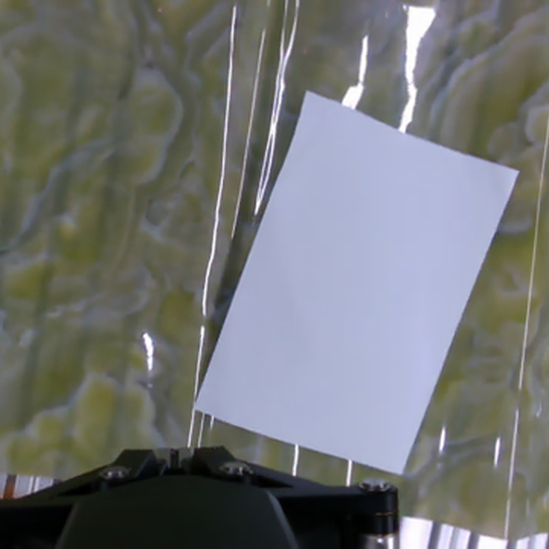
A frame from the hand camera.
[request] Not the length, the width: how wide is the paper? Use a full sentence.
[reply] The span of the paper from edge to edge is 0.207m.
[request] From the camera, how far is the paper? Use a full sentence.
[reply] The distance between the lens and the paper is 0.627m.
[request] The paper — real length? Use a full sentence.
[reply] At full length, the paper measures close to 0.297m.
